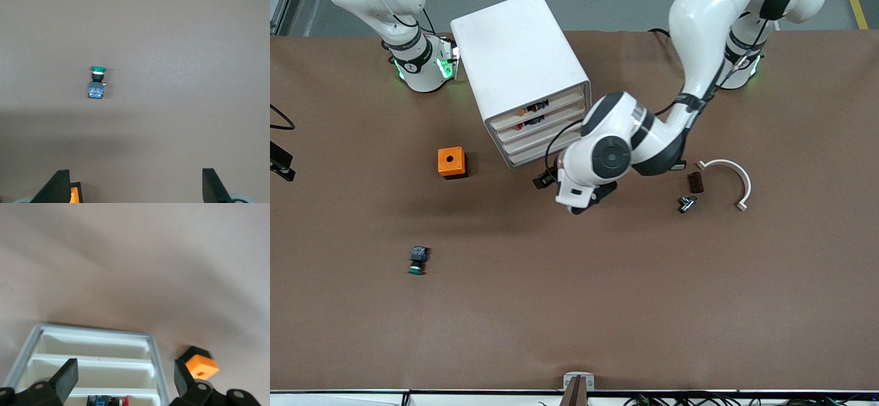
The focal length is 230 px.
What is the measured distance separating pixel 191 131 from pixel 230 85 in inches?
6.35

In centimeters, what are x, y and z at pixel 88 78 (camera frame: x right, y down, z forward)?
(-11.9, -6.0, 58.7)

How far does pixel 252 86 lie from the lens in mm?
582

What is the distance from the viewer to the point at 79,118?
0.60m

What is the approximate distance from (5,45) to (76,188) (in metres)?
0.40

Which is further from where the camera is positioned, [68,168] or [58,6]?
[68,168]

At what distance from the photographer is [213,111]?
1.935 feet

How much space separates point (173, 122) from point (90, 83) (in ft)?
0.77

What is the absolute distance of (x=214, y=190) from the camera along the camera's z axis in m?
0.12

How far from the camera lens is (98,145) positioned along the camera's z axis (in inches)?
23.71

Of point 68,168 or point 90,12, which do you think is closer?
point 90,12

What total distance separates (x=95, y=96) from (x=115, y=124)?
93mm

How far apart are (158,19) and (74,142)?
38.7cm

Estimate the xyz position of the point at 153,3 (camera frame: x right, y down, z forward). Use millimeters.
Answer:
(48, -252, 567)

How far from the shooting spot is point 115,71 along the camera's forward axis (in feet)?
1.92

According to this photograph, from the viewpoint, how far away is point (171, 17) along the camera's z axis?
569 mm

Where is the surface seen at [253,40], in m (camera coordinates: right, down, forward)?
(0.318, -0.165, 0.571)

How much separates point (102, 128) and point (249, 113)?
39.6 centimetres

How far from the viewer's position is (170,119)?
594 millimetres

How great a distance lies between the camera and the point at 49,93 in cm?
59.2
